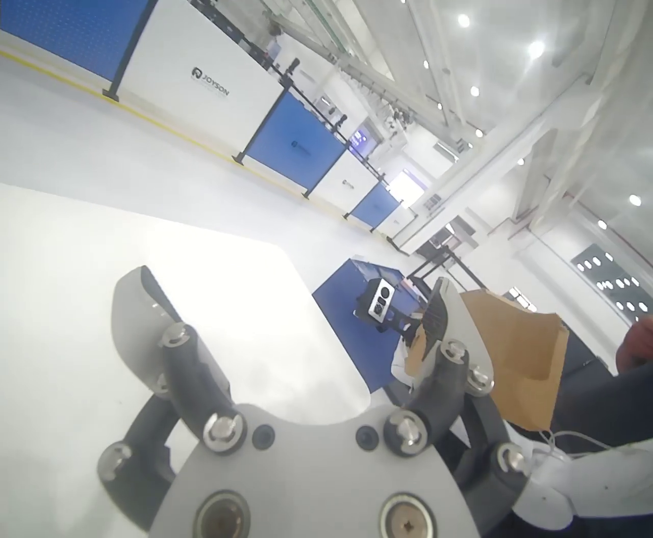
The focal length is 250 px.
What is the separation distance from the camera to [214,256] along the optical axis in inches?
24.55

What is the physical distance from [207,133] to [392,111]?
5165mm

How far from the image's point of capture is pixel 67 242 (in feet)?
1.265

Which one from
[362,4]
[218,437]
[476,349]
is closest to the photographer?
[218,437]

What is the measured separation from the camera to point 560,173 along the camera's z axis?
5377mm

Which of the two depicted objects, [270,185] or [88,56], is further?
[270,185]

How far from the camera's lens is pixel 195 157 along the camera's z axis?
2598 millimetres

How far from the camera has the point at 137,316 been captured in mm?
78

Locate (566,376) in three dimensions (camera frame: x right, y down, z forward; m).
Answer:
(3.417, 1.475, 3.081)

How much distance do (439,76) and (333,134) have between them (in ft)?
11.028

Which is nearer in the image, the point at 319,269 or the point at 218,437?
the point at 218,437

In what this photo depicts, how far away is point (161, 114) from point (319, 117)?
6.513 feet

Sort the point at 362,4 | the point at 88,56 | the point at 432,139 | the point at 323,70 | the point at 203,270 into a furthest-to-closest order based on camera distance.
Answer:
the point at 432,139 → the point at 323,70 → the point at 362,4 → the point at 88,56 → the point at 203,270

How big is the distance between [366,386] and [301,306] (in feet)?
0.960

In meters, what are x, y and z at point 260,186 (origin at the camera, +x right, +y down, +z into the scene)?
(-0.763, -1.124, 3.305)

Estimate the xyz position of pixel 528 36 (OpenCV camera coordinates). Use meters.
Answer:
(3.757, -4.132, 3.792)

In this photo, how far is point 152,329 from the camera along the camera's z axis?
0.253ft

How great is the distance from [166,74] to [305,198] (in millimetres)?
2563

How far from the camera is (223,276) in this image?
59.6 centimetres

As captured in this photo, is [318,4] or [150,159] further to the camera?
[318,4]

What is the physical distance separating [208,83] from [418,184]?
550.4cm

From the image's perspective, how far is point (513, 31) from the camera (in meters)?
3.823

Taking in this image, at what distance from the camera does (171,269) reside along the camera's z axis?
502mm
